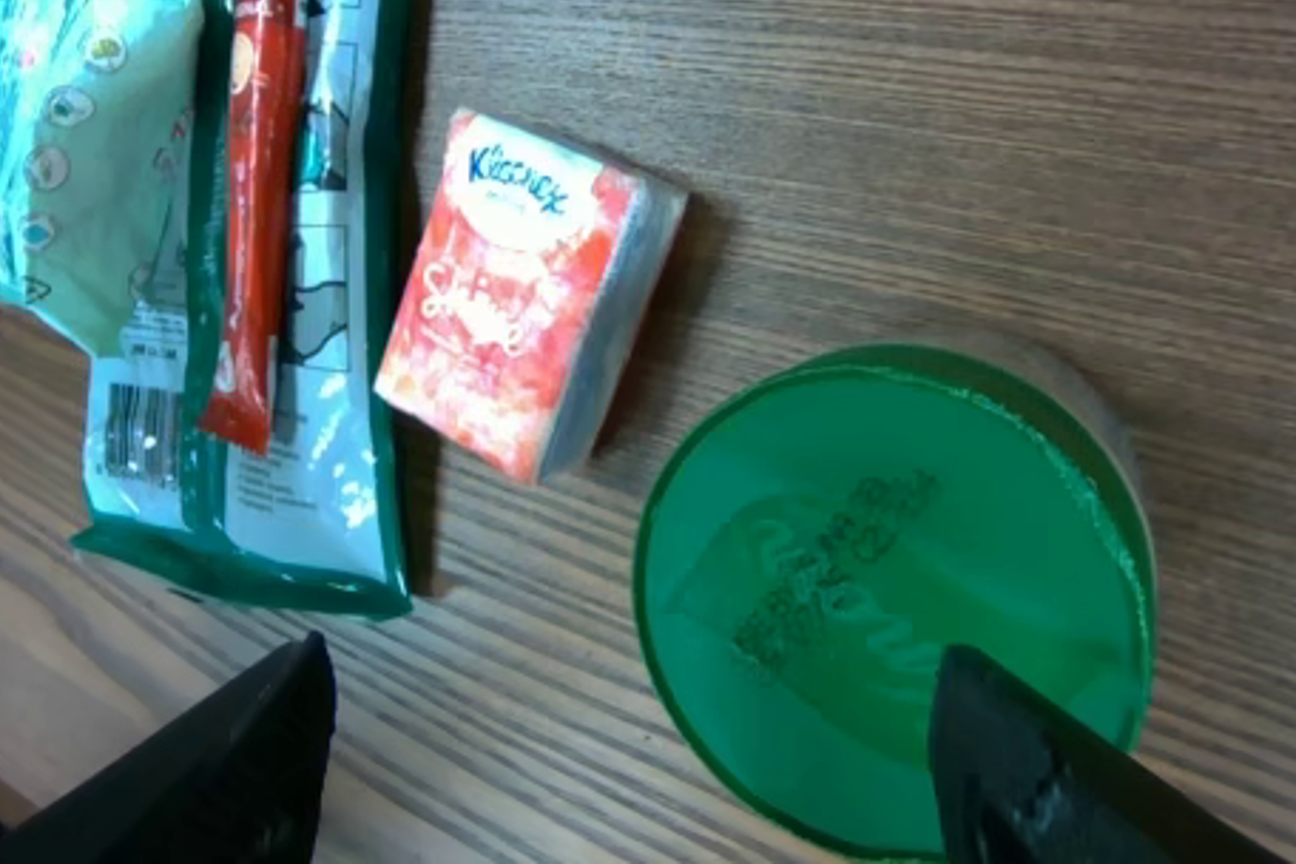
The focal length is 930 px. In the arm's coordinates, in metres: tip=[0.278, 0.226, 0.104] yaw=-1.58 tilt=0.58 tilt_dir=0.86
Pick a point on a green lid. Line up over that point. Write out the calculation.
Green lid: pixel (896, 518)
Going straight down, the gripper lands at: (741, 595)
Error right in the image ≈ 0.020 m
Error up in the image ≈ 0.013 m
Image right, in the arm's axes = (cos(yaw), sin(yaw)) = (cos(-1.58), sin(-1.58)) = (-0.009, -1.000)
Image up, in the arm's axes = (-sin(yaw), cos(yaw)) = (1.000, -0.009)
Move = error right × image right + error up × image up = 0.020 × (-0.009, -1.000) + 0.013 × (1.000, -0.009) = (0.013, -0.020) m
Target = tip + move = (0.278, 0.226) + (0.013, -0.020) = (0.291, 0.206) m
Distance to move = √(0.013² + (-0.020)²) = 0.024 m
Lined up before the move (within 0.02 m)? 0.024 ≥ 0.02, so no
